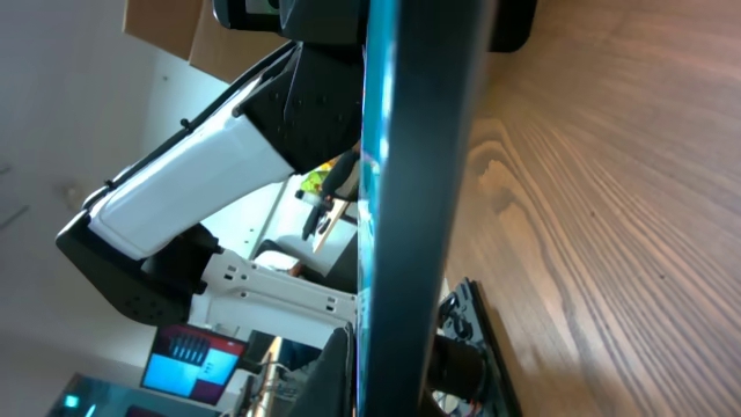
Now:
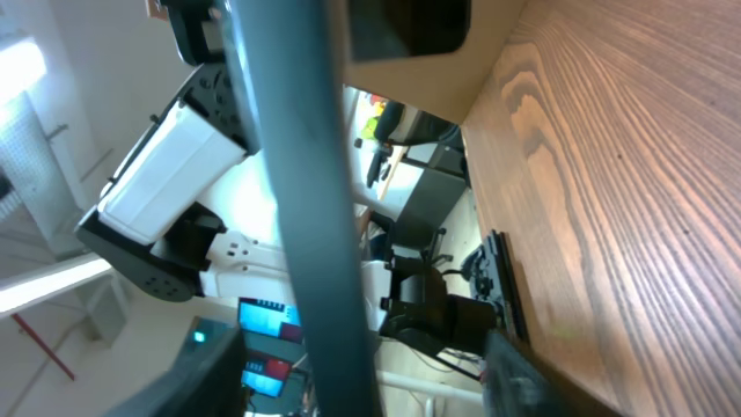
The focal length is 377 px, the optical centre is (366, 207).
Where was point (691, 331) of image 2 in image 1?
[678, 361]
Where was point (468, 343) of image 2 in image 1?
[454, 385]
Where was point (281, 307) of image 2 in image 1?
[201, 361]
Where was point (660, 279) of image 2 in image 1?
[643, 317]
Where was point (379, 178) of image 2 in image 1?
[315, 232]
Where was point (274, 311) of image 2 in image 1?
[191, 365]
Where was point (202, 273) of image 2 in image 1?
[195, 297]
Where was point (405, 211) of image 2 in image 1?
[336, 267]
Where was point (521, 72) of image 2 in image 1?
[487, 141]
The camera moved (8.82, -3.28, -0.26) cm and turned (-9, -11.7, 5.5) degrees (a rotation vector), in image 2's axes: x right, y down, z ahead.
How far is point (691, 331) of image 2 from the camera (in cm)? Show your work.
Same point in image 1: (678, 361)
Lens distortion: small
With the camera's turn undone = (678, 361) rotated by (9, 11.7, -5.5) degrees = (828, 283)
Shift in x = 828 - 691 = 137 px
Pixels from centre = 828 - 366 = 462 px
Depth = (focal length * move right - pixels from centre * move ahead) / shift = (377 * 8.82 - 462 * (-0.26)) / 137 = (3325.14 - (-120.12)) / 137 = 3445.26 / 137 = 25.1 cm
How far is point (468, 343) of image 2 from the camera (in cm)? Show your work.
Same point in image 1: (454, 385)
Lens distortion: small
With the camera's turn undone = (454, 385) rotated by (9, 11.7, -5.5) degrees = (547, 314)
Shift in x = 547 - 468 = 79 px
Pixels from centre = 547 - 366 = 181 px
Depth = (focal length * move right - pixels from centre * move ahead) / shift = (377 * 8.82 - 181 * (-0.26)) / 79 = (3325.14 - (-47.06)) / 79 = 3372.2 / 79 = 42.7 cm
